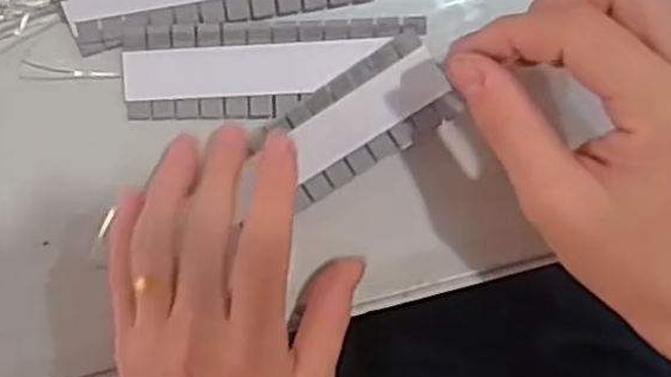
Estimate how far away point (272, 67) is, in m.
0.34
